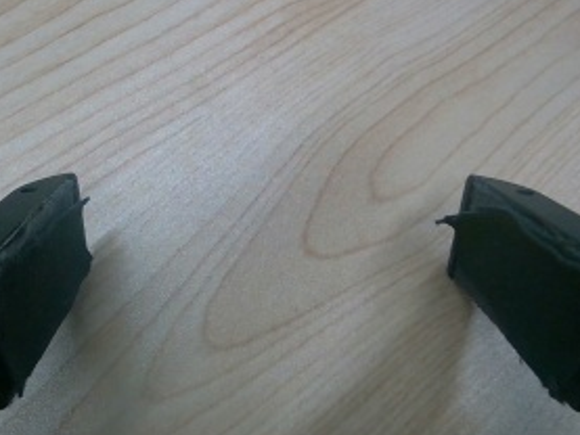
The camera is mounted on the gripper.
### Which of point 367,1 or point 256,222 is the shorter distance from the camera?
point 256,222

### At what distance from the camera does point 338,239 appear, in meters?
0.107 meters

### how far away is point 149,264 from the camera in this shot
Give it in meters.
0.100 meters

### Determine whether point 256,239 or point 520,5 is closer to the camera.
point 256,239

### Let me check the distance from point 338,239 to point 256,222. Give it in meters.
0.019 meters

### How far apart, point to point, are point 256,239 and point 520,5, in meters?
0.110 meters

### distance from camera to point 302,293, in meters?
0.101 meters

